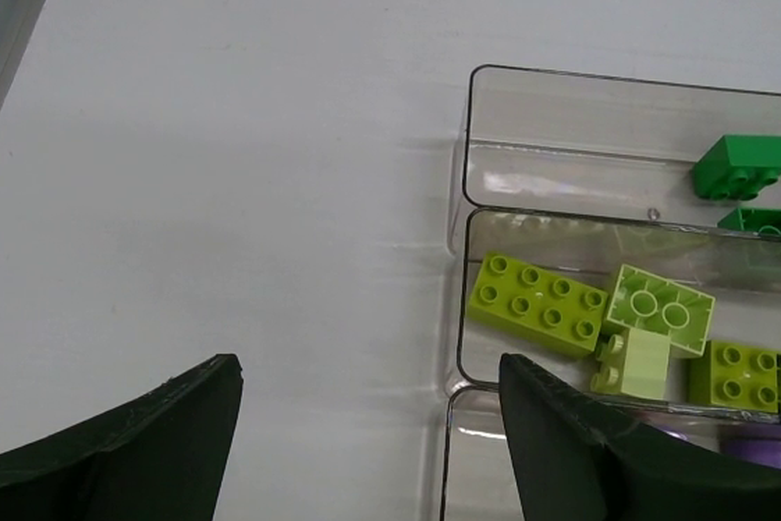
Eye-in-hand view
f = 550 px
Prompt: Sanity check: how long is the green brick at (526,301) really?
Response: 6.1cm

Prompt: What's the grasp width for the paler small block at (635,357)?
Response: 3.1cm

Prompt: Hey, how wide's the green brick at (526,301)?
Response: 3.4cm

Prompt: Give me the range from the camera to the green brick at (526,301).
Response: 25.8cm

